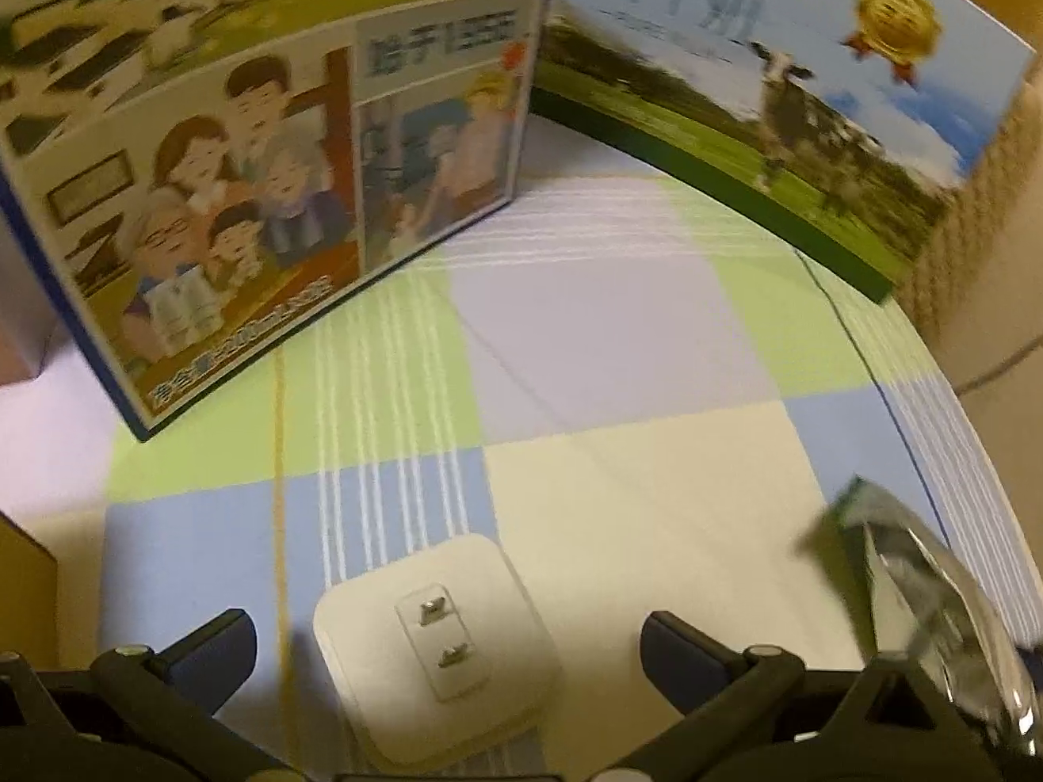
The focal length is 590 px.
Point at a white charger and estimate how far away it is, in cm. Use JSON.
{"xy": [437, 648], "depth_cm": 15.3}
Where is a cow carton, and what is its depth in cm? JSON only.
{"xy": [208, 154], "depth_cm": 14.8}
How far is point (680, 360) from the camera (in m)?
0.248
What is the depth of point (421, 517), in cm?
20.6
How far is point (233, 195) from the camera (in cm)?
16.6
